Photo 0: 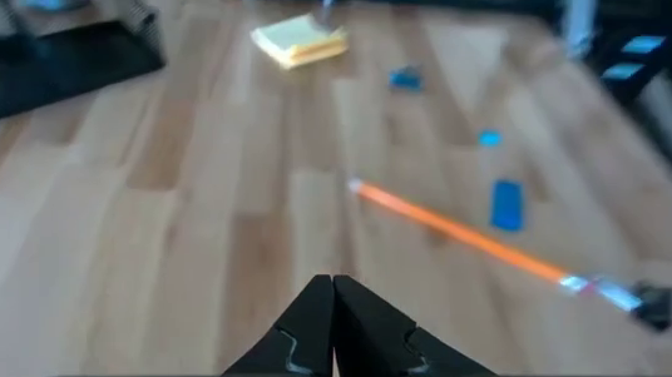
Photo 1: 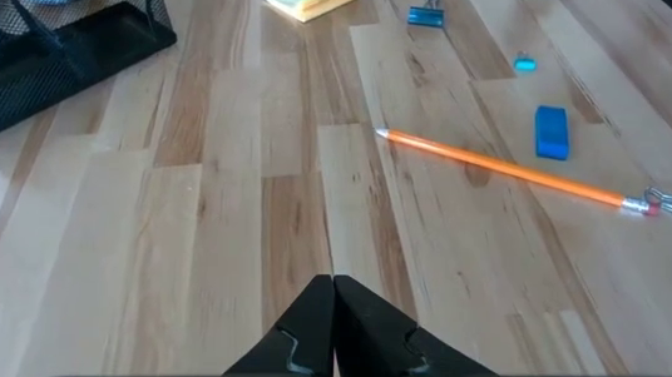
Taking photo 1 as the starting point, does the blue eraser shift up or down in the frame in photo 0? down
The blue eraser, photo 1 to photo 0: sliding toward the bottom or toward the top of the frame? toward the bottom
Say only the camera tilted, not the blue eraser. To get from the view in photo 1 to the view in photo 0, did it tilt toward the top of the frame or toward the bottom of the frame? toward the top of the frame
